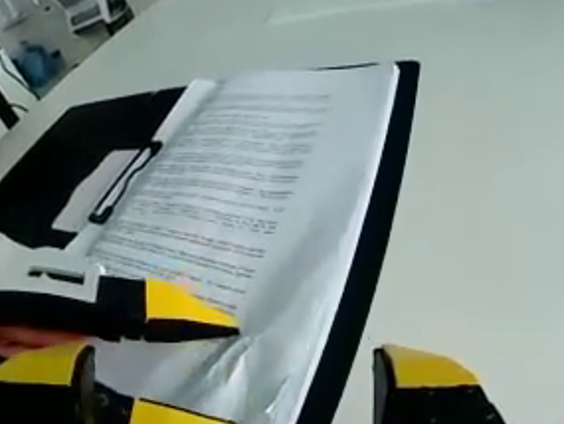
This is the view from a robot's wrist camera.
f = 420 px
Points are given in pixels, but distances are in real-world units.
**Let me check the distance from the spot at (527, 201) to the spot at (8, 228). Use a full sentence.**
The Euclidean distance from the spot at (527, 201) to the spot at (8, 228) measures 44.2 cm.

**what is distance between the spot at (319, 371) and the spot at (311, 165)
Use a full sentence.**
Taking depth into account, the spot at (319, 371) and the spot at (311, 165) are 13.7 cm apart.

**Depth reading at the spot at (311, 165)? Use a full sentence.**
Relative to the camera, the spot at (311, 165) sits at a depth of 27.0 cm.

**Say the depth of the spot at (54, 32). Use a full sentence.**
The z-distance from the camera to the spot at (54, 32) is 307.4 cm.

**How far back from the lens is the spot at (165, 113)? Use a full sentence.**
The spot at (165, 113) appears at a camera distance of 41.3 cm.

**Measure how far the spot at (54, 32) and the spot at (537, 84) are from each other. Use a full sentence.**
The estimated distance from the spot at (537, 84) to the spot at (54, 32) is 387.2 cm.

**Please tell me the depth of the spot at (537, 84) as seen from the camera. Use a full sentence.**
The spot at (537, 84) is at a depth of 26.0 cm.

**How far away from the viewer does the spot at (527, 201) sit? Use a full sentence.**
Along the camera's viewing axis, the spot at (527, 201) is 20.2 cm out.

